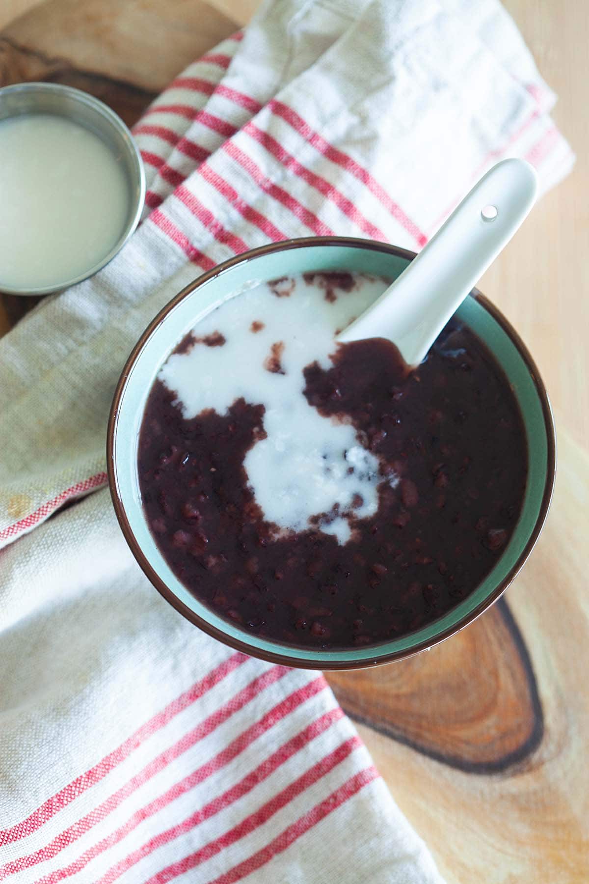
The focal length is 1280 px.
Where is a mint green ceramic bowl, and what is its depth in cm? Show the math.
Pixel: (263, 272)
Endpoints: (122, 378), (546, 509)
Apparent size = √((546 − 122)² + (509 − 378)²) = 444 px
Physical size ≈ 13.1 cm
Depth = focal length × physical size / apparent size = 1280 × 13.1 / 444 = 37.8 cm
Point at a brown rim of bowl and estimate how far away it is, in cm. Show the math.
Pixel: (290, 653)
Endpoints: (107, 445), (552, 490)
Apparent size = √((552 − 107)² + (490 − 445)²) = 447 px
Physical size ≈ 12.8 cm
Depth = focal length × physical size / apparent size = 1280 × 12.8 / 447 = 36.7 cm
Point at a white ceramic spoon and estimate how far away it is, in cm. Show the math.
Pixel: (449, 263)
Endpoints: (347, 341), (531, 166)
Apparent size = √((531 − 347)² + (341 − 166)²) = 254 px
Physical size ≈ 7.6 cm
Depth = focal length × physical size / apparent size = 1280 × 7.6 / 254 = 38.3 cm
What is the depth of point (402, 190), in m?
0.424
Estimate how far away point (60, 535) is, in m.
0.405
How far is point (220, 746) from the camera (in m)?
0.415
